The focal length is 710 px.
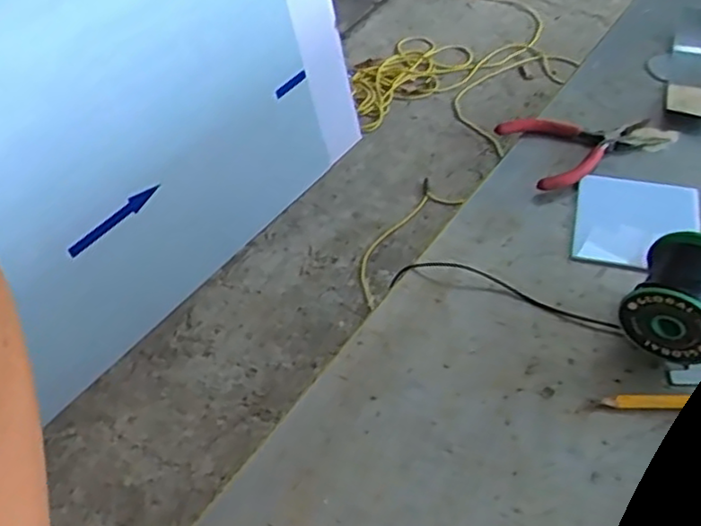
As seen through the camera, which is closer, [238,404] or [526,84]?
[238,404]

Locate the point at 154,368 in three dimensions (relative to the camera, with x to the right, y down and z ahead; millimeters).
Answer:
(-402, 217, 1460)

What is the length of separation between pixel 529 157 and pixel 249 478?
414mm

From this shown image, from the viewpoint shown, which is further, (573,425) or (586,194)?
(586,194)

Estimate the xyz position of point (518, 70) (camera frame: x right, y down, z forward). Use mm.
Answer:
(537, -616, 2272)

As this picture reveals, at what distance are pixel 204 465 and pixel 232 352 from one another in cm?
25.9

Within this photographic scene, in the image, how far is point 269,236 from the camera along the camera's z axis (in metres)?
1.700

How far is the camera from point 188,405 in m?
1.398

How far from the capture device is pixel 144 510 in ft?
4.167

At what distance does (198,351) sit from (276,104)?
2.067ft

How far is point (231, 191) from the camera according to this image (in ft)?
6.067

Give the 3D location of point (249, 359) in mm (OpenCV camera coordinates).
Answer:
(-209, 201, 1477)

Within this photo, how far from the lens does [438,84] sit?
2.149 metres

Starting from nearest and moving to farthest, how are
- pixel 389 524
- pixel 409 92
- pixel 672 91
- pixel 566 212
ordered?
pixel 389 524, pixel 566 212, pixel 672 91, pixel 409 92

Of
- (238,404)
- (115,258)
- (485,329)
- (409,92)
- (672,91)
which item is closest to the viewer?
(485,329)

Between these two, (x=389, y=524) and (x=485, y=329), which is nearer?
(x=389, y=524)

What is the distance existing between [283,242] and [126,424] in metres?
0.550

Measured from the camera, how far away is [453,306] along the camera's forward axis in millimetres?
570

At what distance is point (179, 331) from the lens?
5.000ft

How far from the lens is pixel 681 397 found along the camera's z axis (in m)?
0.495

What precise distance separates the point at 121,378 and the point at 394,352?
1.046 metres

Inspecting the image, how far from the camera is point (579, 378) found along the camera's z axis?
20.59 inches

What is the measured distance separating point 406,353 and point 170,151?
1398mm
